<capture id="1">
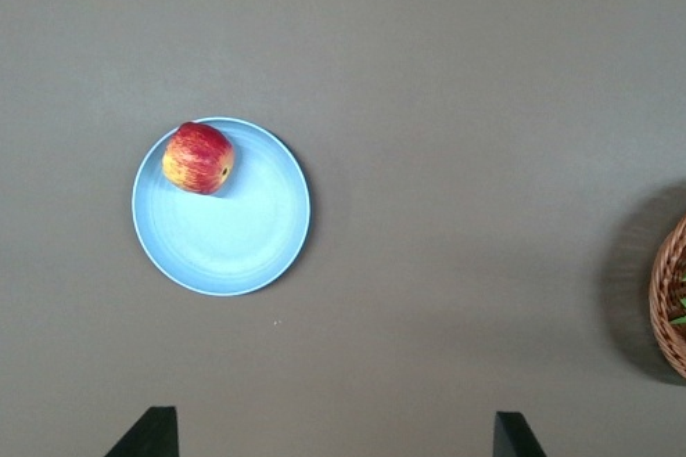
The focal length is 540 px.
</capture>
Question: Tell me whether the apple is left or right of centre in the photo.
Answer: left

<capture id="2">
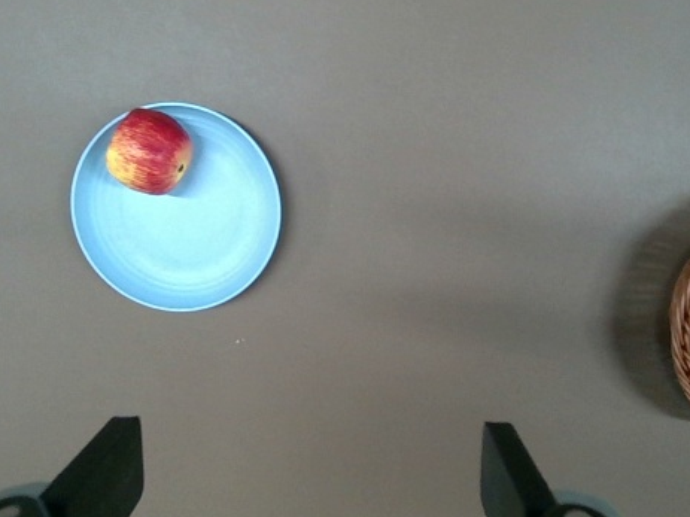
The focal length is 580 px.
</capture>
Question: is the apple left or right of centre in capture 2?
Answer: left

